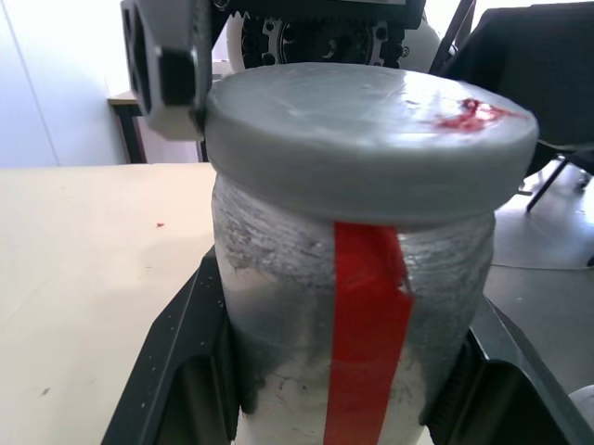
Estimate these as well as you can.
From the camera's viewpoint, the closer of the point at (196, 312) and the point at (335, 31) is the point at (196, 312).
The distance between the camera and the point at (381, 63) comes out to 113 millimetres.
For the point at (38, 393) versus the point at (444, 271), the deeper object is the point at (38, 393).
